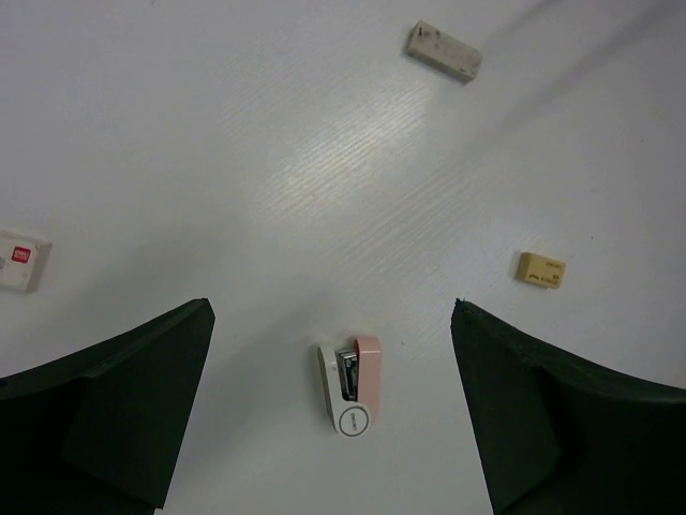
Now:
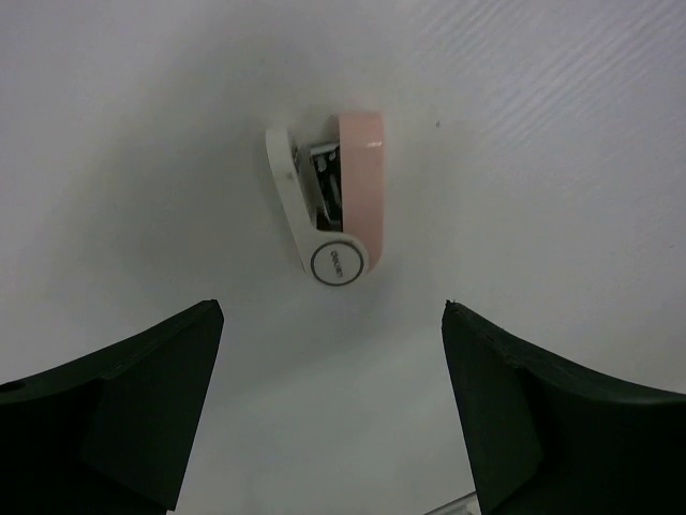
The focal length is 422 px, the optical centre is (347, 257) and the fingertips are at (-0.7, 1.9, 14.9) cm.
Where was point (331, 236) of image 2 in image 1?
[351, 404]
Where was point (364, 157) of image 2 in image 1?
[371, 358]
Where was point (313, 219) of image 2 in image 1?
[341, 394]
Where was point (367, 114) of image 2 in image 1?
[370, 337]
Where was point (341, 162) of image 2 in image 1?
[359, 361]
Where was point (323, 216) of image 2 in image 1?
[345, 393]
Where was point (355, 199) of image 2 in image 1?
[365, 382]
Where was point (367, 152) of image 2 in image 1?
[372, 355]
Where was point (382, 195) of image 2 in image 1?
[379, 380]
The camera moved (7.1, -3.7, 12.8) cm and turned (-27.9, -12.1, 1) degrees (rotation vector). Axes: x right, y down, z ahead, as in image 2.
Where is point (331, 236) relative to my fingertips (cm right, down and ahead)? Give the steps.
Match in image 1: (351, 404)
Lens distortion: small
Corrected for the turn = (351, 404) rotated by (27.9, 12.1, -1) degrees = (442, 192)
Shift in x = 442 - 331 = 111 px
Pixels from centre = 442 - 347 = 95 px
Depth = (focal length × move right - pixels from centre × move ahead) / shift = (422 × 7.1 - 95 × 12.8) / 111 = (2996.2 - 1216) / 111 = 1780.2 / 111 = 16.0 cm
Right of the camera = (x - centre x) × depth / focal length = (331 - 347) × 16.0 / 422 = -0.6 cm
Down from the camera = (y - centre y) × depth / focal length = (236 - 257) × 16.0 / 422 = -0.8 cm
From the fingertips = (right, down, depth) - fingertips = (-0.6, -0.8, 16.0) - (-0.7, 1.9, 14.9) = (0.1, -2.7, 1.1) cm
If I closed now, would that point be between the fingertips? no
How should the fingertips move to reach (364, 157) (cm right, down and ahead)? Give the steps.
Match in image 1: (371, 358)
Lens distortion: small
Corrected for the turn = (371, 358) rotated by (27.9, 12.1, -1) degrees = (465, 146)
Shift in x = 465 - 364 = 101 px
Pixels from centre = 465 - 347 = 118 px
Depth = (focal length × move right - pixels from centre × move ahead) / shift = (422 × 7.1 - 118 × 12.8) / 101 = (2996.2 - 1510.4) / 101 = 1485.8 / 101 = 14.7 cm
Right of the camera = (x - centre x) × depth / focal length = (364 - 347) × 14.7 / 422 = 0.6 cm
Down from the camera = (y - centre y) × depth / focal length = (157 - 257) × 14.7 / 422 = -3.5 cm
From the fingertips = (right, down, depth) - fingertips = (0.6, -3.5, 14.7) - (-0.7, 1.9, 14.9) = (1.3, -5.4, -0.2) cm
If I closed now, would that point be between the fingertips? no
